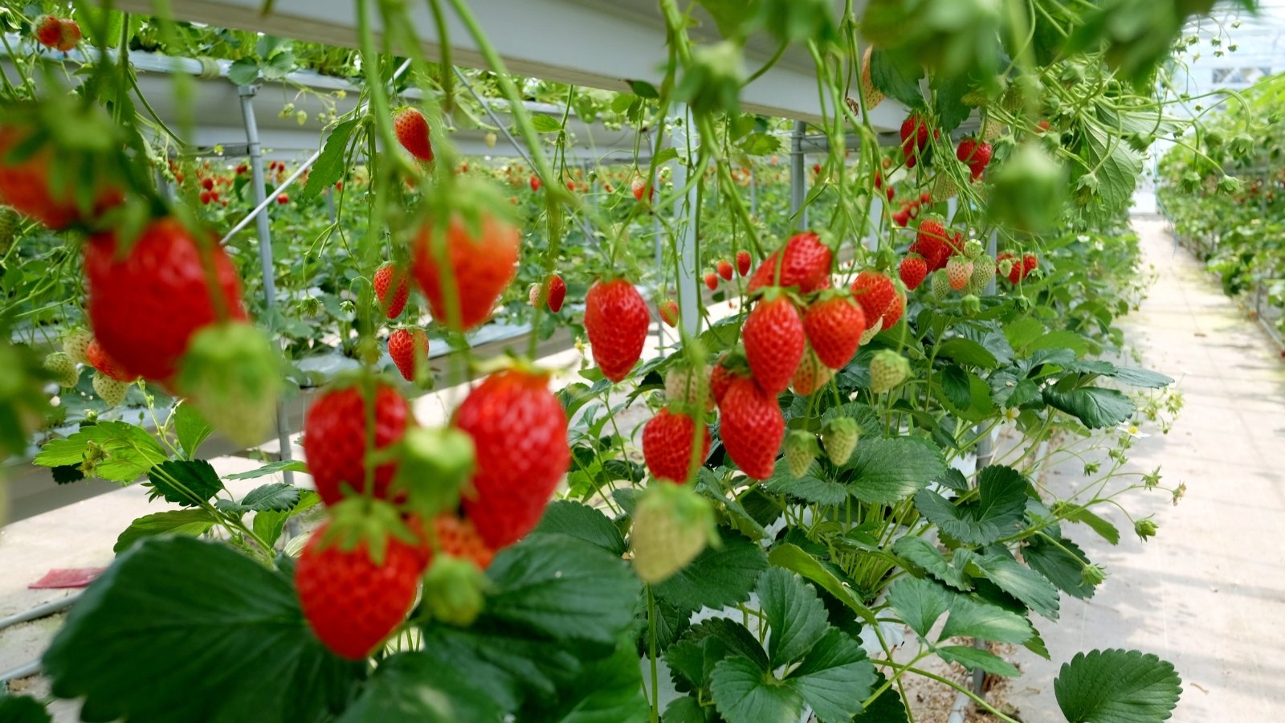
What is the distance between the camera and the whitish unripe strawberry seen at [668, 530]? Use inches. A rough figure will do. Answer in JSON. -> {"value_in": 14}
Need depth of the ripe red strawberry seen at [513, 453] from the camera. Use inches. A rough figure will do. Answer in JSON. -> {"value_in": 13}
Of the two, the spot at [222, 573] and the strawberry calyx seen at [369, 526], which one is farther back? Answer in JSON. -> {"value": "spot at [222, 573]"}
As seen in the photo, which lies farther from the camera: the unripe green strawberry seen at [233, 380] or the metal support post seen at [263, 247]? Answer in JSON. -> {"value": "metal support post"}
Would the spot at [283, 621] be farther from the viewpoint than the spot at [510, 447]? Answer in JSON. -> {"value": true}
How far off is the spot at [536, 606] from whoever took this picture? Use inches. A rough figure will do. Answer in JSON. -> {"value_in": 16}
